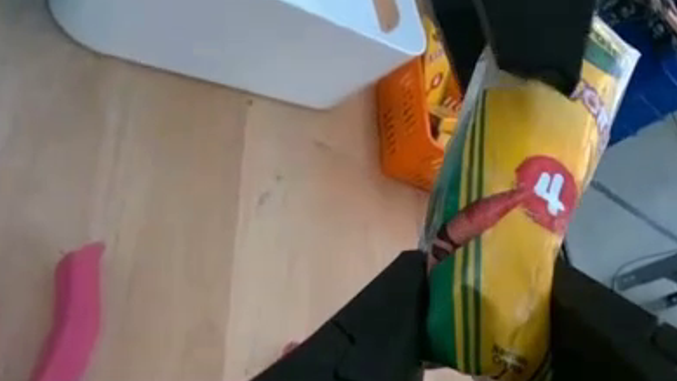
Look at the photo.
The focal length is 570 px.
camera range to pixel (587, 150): 9.5 centimetres
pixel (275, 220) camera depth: 32.1 centimetres
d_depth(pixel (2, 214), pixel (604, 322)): 16.6 centimetres
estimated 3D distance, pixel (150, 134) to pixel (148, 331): 9.8 centimetres
